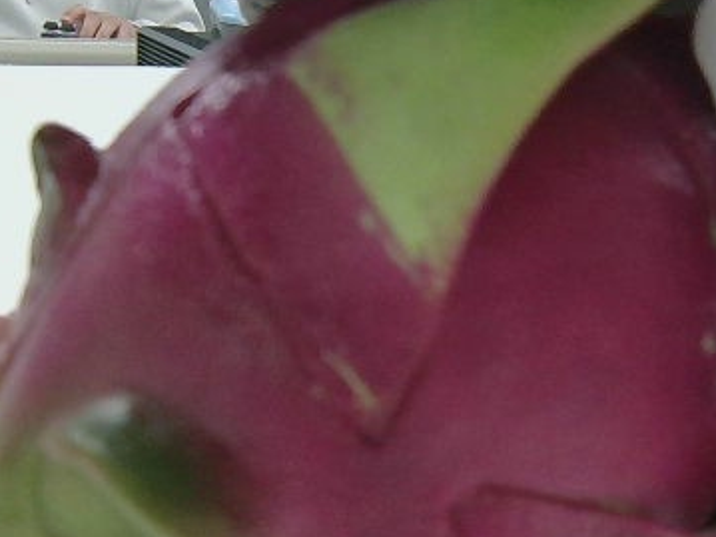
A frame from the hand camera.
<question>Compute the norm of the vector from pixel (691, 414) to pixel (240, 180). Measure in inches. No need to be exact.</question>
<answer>2 in.</answer>
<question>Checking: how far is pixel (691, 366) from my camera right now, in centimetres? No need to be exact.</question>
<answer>9 cm.</answer>
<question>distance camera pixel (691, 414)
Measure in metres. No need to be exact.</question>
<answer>0.09 m.</answer>
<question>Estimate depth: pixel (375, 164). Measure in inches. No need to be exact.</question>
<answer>3 in.</answer>
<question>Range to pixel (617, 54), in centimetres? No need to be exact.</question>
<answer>10 cm.</answer>
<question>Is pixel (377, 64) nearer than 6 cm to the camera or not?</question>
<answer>No.</answer>
